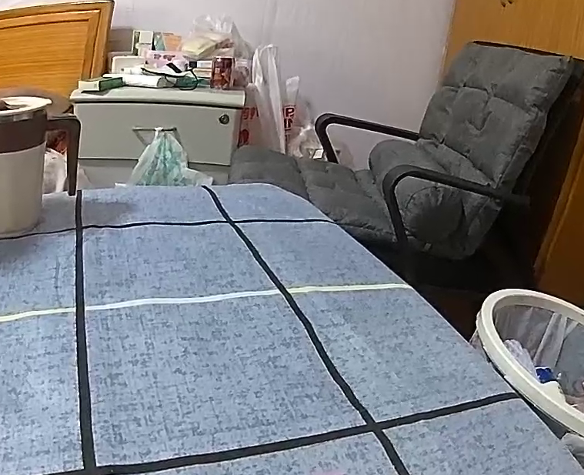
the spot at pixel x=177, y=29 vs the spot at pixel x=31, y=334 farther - The spot at pixel x=177, y=29.
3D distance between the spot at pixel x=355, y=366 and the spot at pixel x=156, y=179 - 82 cm.
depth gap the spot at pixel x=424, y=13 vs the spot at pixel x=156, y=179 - 39 cm.
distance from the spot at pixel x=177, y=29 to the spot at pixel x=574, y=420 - 147 cm.
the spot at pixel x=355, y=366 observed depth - 32 cm.
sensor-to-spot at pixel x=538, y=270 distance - 87 cm.
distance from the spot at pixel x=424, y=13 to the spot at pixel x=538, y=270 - 98 cm.
